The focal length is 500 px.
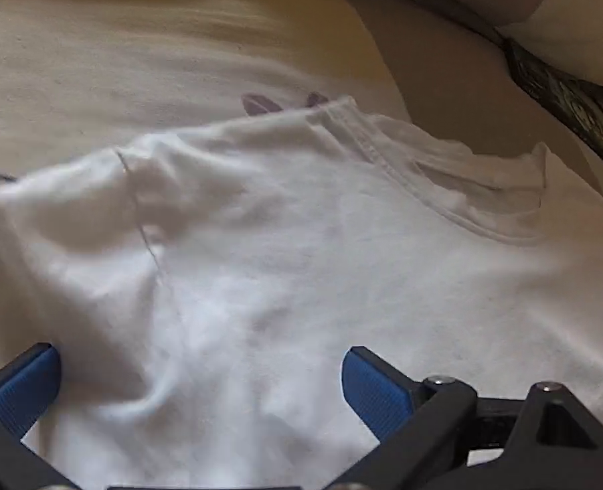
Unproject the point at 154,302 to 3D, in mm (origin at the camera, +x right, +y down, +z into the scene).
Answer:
(-48, 19, 158)

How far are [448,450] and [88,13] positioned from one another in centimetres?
25.6

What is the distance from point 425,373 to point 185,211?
0.379 ft

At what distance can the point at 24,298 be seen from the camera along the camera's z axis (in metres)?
0.137

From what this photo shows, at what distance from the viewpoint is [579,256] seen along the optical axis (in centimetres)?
30.0

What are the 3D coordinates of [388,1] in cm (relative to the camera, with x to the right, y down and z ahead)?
(8.1, -20.3, 38.4)

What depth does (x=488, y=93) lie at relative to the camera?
0.372 meters

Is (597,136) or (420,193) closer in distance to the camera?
(420,193)

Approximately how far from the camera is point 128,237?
0.168m

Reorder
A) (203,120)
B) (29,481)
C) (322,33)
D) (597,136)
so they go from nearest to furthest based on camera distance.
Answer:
(29,481) → (203,120) → (322,33) → (597,136)

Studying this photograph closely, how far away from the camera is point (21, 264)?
0.453ft

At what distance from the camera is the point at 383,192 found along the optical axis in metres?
0.243

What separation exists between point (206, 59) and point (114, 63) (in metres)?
0.050

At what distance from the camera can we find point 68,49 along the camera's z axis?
20.7cm

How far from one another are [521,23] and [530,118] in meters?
0.116

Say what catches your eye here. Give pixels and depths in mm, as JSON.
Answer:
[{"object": "sleeve", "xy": [75, 237], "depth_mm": 156}]

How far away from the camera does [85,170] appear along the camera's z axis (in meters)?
0.169

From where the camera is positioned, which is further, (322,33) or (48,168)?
(322,33)
